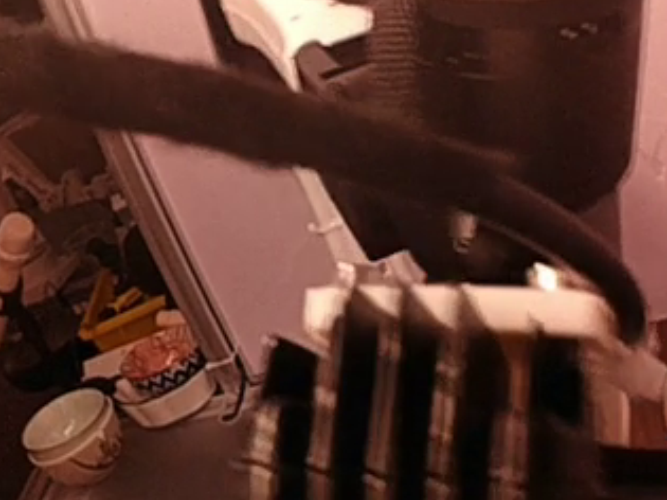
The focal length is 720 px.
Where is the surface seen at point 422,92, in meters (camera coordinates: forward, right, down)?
(0.145, 0.018, -0.032)

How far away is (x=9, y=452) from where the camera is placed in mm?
2578

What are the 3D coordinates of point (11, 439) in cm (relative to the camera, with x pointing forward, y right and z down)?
(265.6, -132.6, 71.3)

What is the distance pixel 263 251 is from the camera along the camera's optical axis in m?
0.756

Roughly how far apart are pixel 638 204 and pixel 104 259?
785 millimetres

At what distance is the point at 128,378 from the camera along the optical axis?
829 millimetres

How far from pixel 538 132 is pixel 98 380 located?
89.9cm

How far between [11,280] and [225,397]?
0.983ft

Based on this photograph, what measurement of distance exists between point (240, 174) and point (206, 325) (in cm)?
17.8

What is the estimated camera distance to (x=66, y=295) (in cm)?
128.4

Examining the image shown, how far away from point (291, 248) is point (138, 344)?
0.921 ft

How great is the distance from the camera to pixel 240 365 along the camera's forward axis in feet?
2.681

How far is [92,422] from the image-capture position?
741mm

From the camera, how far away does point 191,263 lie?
76.9 cm

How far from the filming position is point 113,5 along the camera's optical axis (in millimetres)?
656

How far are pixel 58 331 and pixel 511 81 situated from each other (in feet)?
3.976

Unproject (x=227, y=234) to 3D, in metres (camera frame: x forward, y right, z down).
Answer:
(0.753, -0.111, -0.017)

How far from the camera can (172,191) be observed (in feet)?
2.422
